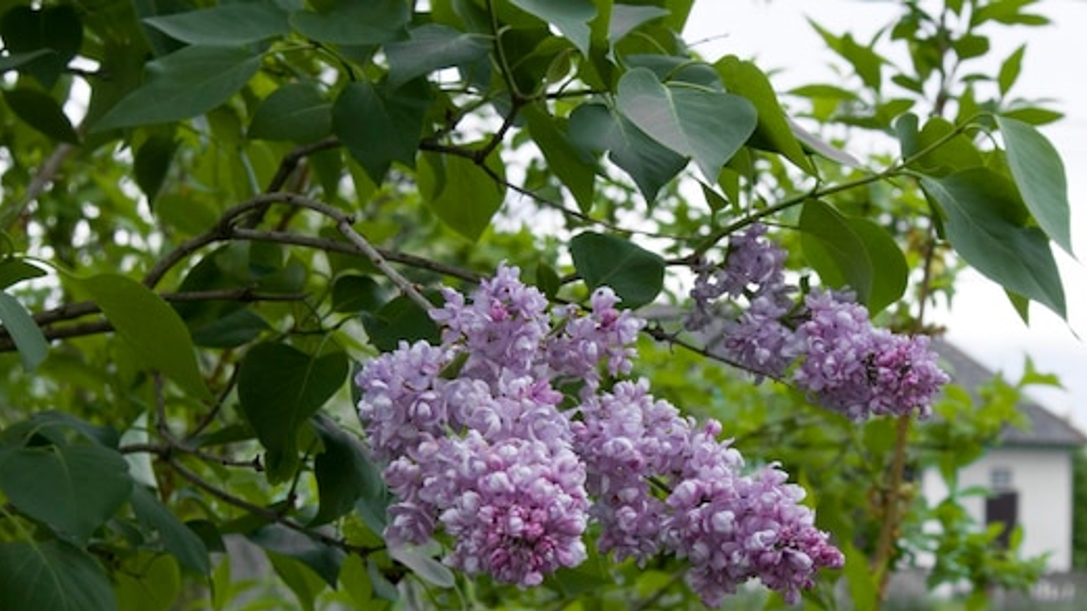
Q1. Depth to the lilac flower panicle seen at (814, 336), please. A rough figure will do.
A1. 124 cm.

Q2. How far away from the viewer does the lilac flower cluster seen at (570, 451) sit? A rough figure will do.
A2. 108 cm.

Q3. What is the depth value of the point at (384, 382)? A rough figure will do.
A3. 113 cm.

